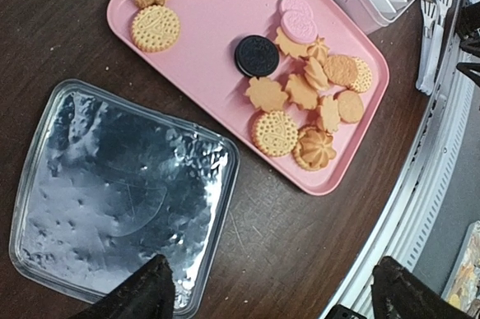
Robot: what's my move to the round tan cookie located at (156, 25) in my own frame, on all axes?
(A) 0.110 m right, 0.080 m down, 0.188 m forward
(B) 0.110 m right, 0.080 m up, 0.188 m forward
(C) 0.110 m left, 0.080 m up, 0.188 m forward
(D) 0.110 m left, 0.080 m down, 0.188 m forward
C

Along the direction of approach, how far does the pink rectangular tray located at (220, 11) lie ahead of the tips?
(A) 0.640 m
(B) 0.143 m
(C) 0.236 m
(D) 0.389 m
C

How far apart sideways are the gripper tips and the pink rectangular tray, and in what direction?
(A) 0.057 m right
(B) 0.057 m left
B

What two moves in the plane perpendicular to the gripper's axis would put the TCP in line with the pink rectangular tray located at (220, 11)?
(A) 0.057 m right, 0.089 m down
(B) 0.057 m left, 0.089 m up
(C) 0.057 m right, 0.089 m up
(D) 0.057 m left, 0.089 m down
B

